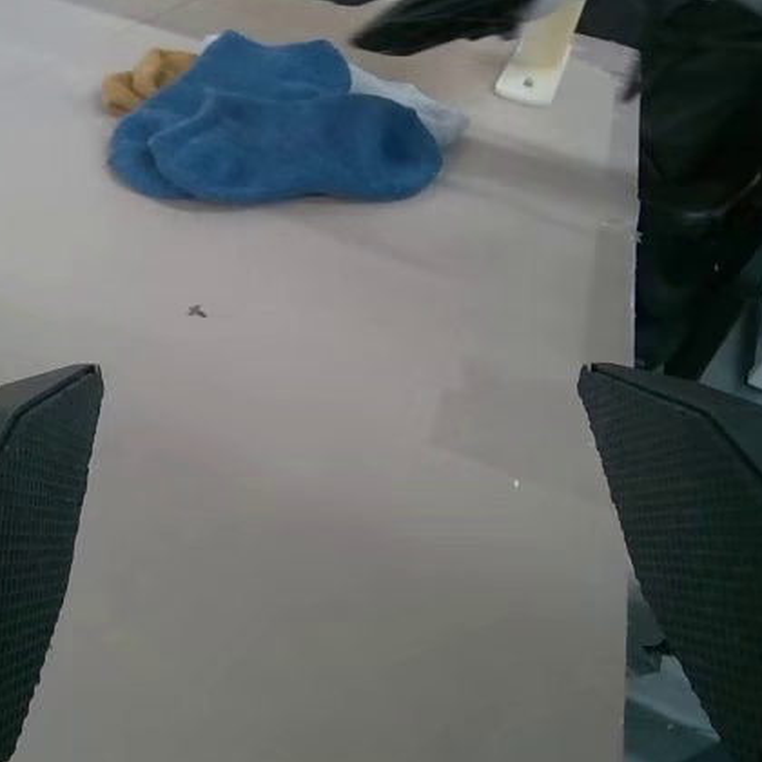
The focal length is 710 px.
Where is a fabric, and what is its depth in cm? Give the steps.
Position in the image: (262, 124)
Edge pixels: (133, 112), (425, 128)
Size in the image = sqrt((425 - 133)**2 + (128 - 112)**2) = 292 px
True size ~ 16.4 cm
Depth = focal length * true size / size in the image = 710 * 16.4 / 292 = 39.9 cm
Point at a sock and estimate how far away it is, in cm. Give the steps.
Position in the image: (354, 146)
Edge pixels: (149, 146), (439, 152)
Size in the image = sqrt((439 - 149)**2 + (152 - 146)**2) = 290 px
True size ~ 16.2 cm
Depth = focal length * true size / size in the image = 710 * 16.2 / 290 = 39.7 cm
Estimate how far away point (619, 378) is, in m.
0.095
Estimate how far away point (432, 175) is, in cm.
38.8
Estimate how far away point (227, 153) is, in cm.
36.7
